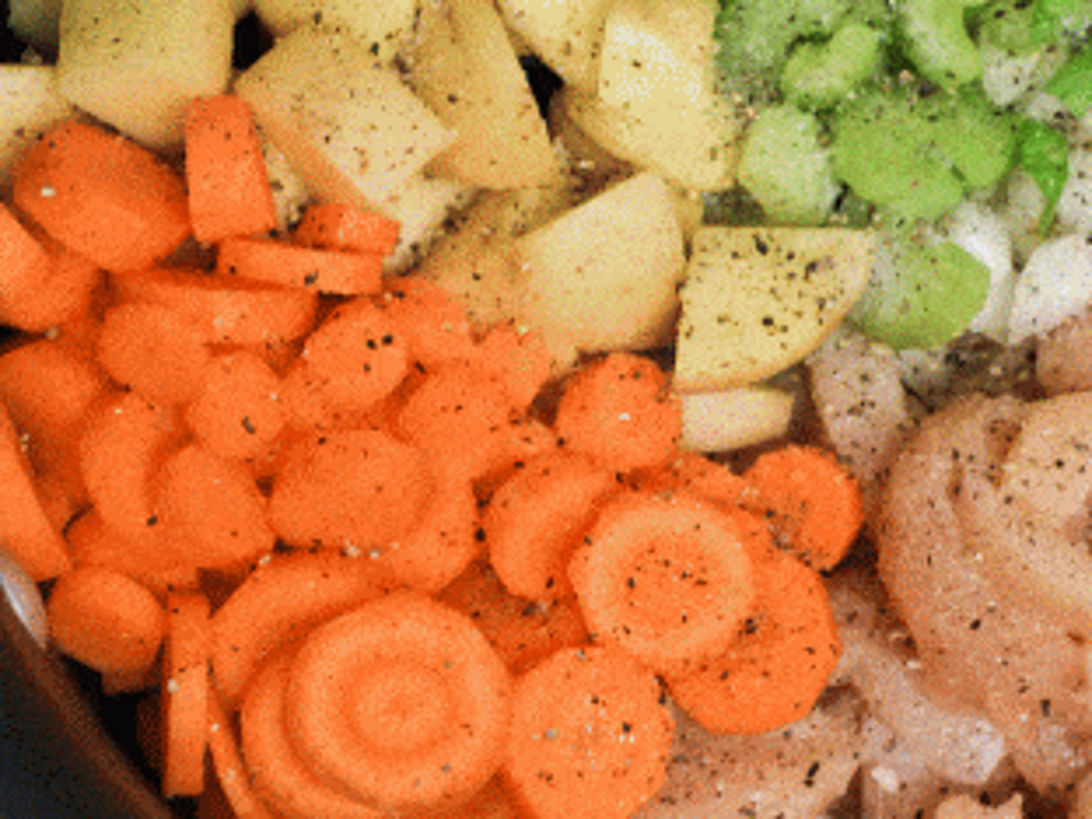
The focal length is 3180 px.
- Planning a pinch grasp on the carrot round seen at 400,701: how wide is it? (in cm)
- 3.2 cm
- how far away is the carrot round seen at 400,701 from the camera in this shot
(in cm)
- 45.4 cm
